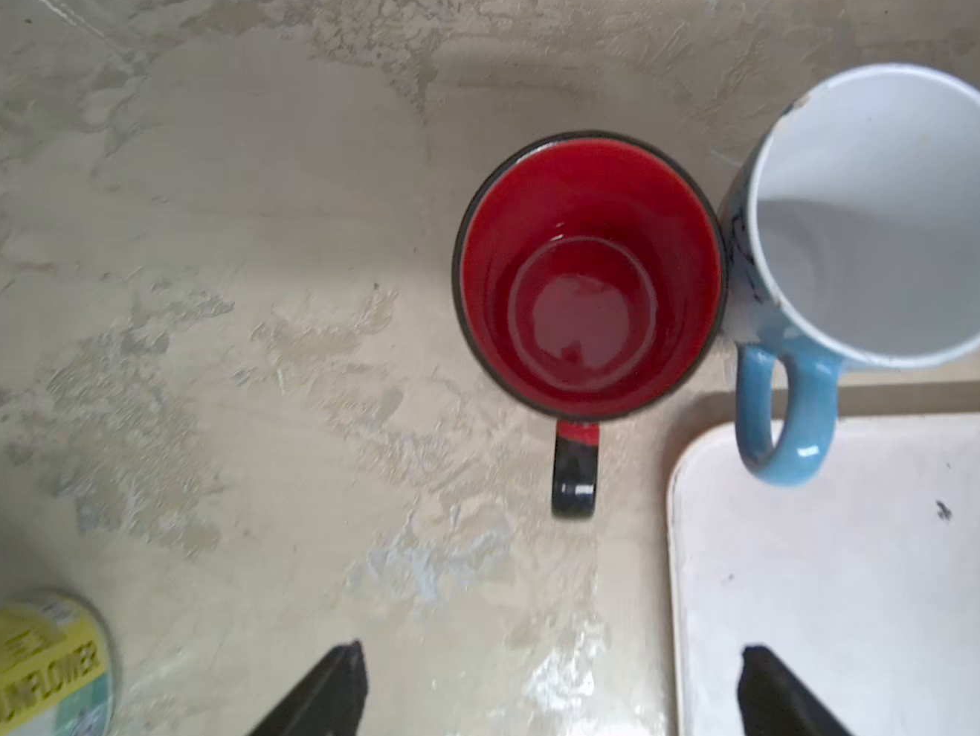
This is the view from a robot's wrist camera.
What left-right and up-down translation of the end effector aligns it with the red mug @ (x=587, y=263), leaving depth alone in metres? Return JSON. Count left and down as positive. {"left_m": -0.015, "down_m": -0.012}
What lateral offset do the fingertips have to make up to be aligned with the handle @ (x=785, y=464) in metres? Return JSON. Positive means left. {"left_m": -0.068}
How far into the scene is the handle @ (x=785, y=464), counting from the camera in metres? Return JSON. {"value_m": 0.148}
